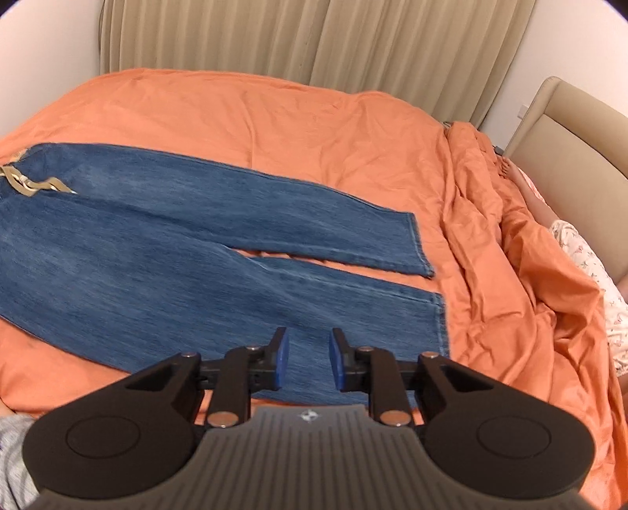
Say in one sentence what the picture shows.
The picture shows a black gripper in front of a pair of blue jeans laid out on orange bedding.
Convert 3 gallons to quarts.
3 gallons is equal to 12 quarts.
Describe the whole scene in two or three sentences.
A pair of blue jeans lies spread out on a bed covered with rumpled orange bedding. A black two-fingered gripper reaches in from the bottom of the view. Behind the bed are beige curtains, and a beige padded headboard stands on the right.
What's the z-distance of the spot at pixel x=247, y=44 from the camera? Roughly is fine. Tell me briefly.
Its depth is about 123 cm.
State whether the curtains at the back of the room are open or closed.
Closed
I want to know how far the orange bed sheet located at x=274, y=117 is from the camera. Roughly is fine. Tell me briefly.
70 cm from the camera.
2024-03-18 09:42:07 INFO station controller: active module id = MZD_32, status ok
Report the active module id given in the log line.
The active module id is MZD_32.
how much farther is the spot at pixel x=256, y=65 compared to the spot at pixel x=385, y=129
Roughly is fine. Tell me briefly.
My estimate is 56 cm.
